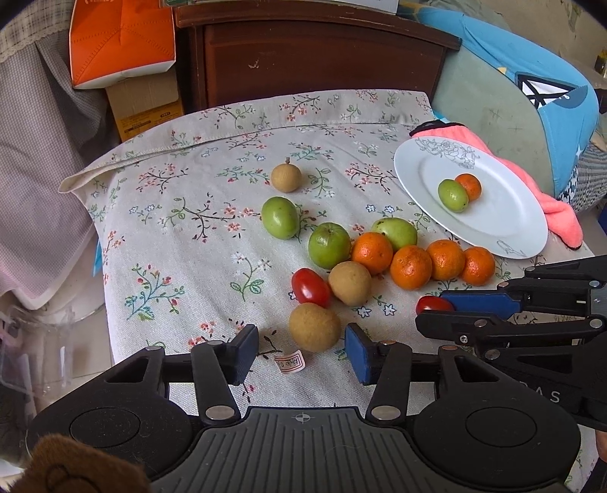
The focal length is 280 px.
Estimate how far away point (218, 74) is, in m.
0.295
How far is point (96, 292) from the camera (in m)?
0.462
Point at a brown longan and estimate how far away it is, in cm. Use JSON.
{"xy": [313, 327], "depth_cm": 15.1}
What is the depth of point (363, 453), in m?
0.048
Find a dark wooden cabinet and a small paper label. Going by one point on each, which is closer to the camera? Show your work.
Dark wooden cabinet: pixel (322, 56), depth ≈ 32.7 cm
Small paper label: pixel (290, 362), depth ≈ 15.6 cm
Compare the depths: 15.6 < 32.7
Closer: small paper label
